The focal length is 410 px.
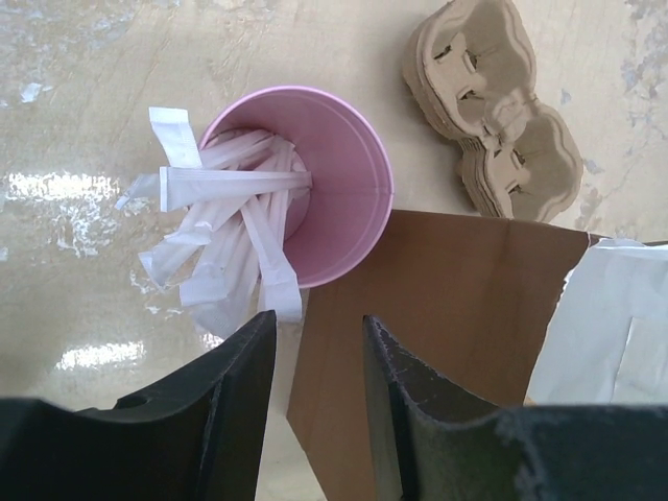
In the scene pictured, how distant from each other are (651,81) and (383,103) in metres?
0.391

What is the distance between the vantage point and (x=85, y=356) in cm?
31.9

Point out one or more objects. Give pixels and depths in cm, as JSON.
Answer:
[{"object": "pink tumbler", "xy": [344, 188], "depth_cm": 27.9}]

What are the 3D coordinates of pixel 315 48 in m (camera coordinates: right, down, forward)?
(-0.022, -0.180, 0.354)

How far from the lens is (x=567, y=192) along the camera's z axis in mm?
393

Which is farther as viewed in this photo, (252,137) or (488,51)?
(488,51)

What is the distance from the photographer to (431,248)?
8.53 inches

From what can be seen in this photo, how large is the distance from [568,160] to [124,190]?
395mm

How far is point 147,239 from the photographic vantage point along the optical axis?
0.325 metres

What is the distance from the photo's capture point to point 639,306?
8.70 inches

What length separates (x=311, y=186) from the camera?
13.50 inches

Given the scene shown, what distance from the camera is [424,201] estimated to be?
41.5cm

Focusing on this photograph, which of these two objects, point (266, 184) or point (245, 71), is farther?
point (245, 71)

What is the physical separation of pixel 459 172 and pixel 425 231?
210mm

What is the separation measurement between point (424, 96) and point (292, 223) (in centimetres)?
15.3

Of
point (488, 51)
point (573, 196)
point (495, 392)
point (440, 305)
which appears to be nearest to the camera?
point (495, 392)

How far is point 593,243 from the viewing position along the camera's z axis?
131 millimetres

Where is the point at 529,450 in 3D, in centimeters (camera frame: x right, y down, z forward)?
(1.4, 1.5, 3.1)
